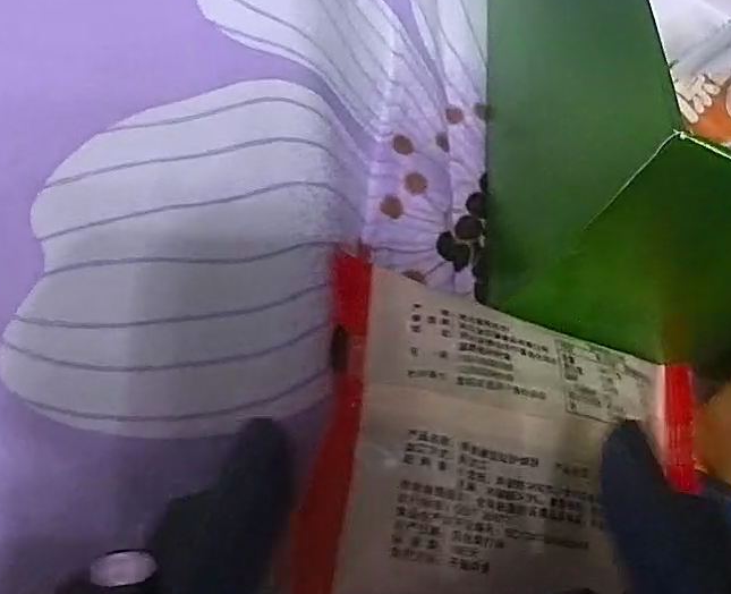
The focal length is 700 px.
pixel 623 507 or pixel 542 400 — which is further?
pixel 542 400

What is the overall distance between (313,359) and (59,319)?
50 millimetres

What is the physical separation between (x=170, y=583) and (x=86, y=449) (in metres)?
0.043

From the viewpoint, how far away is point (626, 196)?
0.370 ft

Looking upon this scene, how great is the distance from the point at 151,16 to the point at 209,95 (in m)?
0.030

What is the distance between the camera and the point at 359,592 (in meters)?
0.112

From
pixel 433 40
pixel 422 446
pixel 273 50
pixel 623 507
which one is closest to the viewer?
pixel 623 507

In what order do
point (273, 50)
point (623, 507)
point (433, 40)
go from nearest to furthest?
point (623, 507) → point (273, 50) → point (433, 40)

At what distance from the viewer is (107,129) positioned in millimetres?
143

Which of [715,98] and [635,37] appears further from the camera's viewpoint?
[715,98]

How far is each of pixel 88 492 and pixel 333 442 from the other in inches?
1.76

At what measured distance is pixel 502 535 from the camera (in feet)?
0.395

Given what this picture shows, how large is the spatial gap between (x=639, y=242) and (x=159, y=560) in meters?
0.097

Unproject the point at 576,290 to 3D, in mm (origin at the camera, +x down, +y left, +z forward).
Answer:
(-1, -43, 138)

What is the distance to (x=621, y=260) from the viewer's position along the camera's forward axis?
12.8cm

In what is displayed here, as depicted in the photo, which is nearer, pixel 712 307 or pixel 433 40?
pixel 712 307

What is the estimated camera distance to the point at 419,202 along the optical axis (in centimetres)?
16.4

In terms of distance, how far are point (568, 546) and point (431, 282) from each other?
0.210ft

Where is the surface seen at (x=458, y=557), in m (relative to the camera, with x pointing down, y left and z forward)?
(0.046, -0.015, 0.117)

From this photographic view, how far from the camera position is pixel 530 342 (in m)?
0.144

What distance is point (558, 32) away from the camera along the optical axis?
152mm

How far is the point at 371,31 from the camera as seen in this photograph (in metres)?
0.184

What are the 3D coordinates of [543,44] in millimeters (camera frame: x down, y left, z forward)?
(-61, -43, 159)
